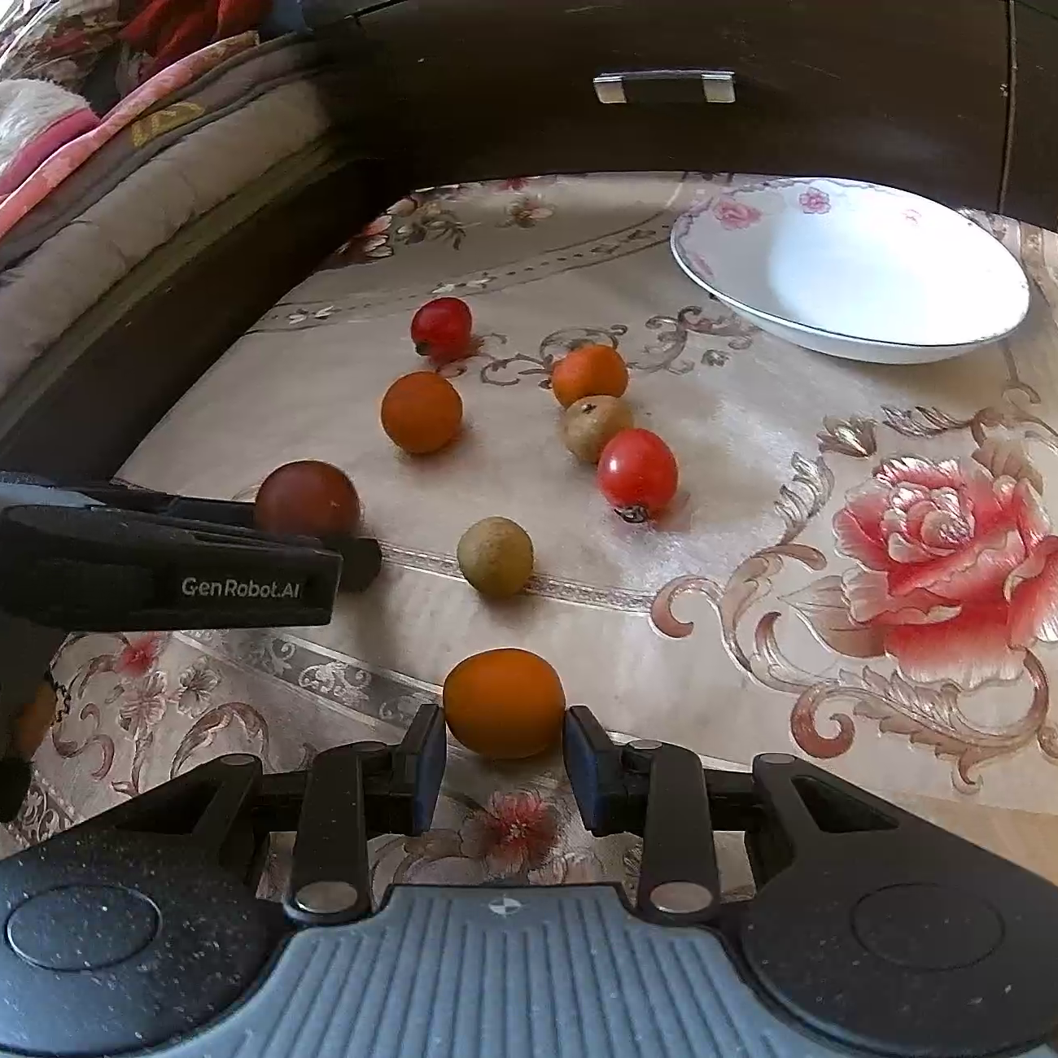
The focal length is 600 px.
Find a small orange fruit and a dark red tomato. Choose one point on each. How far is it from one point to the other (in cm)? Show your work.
Small orange fruit: at (421, 409), depth ≈ 24.2 cm
Dark red tomato: at (638, 468), depth ≈ 19.6 cm
Difference across the image ≈ 8.6 cm
Depth difference = 24.2 - 19.6 = 4.6 cm
Straight-line distance = √(difference across the image² + depth difference²) = √(8.6² + 4.6²) = 9.8 cm
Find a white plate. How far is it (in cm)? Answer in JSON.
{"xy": [851, 269], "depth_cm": 25.6}
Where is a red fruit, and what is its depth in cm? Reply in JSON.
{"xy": [444, 325], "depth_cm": 28.2}
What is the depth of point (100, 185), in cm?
27.1
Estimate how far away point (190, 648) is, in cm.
22.6
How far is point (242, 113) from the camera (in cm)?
33.5
